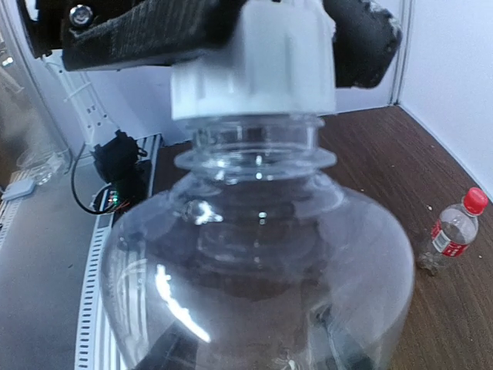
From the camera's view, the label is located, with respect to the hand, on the right.
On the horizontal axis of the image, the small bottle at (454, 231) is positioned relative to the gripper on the right.
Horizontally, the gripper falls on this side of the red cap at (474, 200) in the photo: left
